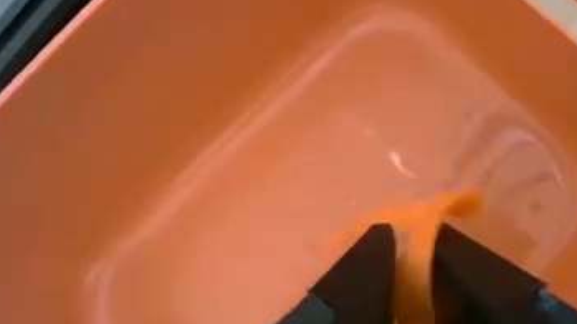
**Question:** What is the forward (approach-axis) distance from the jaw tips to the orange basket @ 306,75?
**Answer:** Approx. 10.7cm.

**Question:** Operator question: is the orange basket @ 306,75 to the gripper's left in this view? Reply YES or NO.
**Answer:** YES

